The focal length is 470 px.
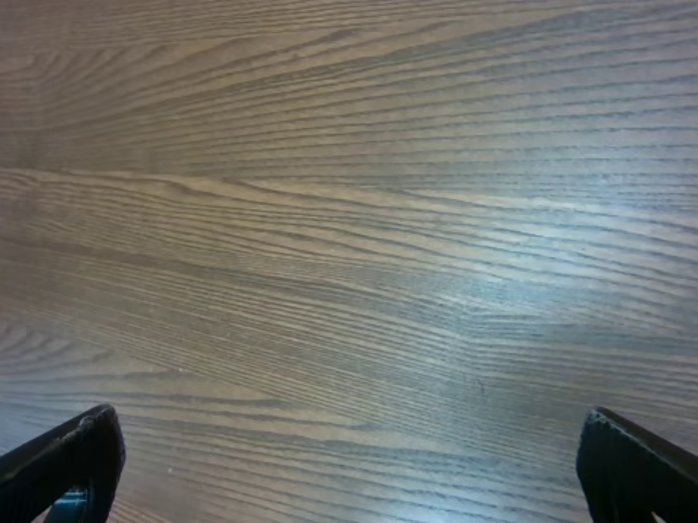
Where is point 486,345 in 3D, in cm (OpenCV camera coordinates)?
(8.7, 5.3, 29.9)

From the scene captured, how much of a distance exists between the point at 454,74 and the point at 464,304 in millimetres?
156

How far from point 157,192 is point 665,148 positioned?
380 millimetres

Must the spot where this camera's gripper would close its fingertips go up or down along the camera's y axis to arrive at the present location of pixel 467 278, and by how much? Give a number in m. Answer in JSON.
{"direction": "up", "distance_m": 0.024}

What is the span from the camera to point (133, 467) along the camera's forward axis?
15.87 inches

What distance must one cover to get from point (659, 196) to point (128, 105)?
43.3cm

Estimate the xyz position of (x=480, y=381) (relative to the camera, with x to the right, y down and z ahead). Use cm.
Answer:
(8.3, 7.6, 29.9)

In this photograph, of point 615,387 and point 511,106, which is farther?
point 511,106

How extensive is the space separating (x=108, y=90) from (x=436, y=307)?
374 millimetres

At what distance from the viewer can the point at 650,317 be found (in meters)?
0.266

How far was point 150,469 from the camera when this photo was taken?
39.6cm

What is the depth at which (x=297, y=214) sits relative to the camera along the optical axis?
359 mm

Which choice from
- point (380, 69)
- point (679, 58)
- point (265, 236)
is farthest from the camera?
point (265, 236)

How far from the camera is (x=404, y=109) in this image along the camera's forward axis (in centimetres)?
33.1

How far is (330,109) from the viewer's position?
35.4 centimetres

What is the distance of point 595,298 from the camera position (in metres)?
0.277

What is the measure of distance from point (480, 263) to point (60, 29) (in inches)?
19.24

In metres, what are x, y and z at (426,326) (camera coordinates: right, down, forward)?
(0.052, 0.043, 0.315)

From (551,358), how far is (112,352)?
363 mm

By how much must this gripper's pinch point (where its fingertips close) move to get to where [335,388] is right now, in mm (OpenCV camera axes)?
(-9, 56, 242)

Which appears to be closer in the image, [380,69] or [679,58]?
[679,58]

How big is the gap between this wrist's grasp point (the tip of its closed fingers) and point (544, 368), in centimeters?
22.6

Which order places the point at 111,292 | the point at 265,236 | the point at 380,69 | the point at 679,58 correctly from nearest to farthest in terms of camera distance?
1. the point at 679,58
2. the point at 380,69
3. the point at 265,236
4. the point at 111,292

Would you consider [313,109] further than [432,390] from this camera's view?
Yes

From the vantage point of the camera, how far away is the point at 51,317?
0.456 meters

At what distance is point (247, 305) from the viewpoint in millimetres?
370

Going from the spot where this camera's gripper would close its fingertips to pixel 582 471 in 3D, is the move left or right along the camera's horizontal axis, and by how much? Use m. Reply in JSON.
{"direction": "right", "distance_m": 0.047}
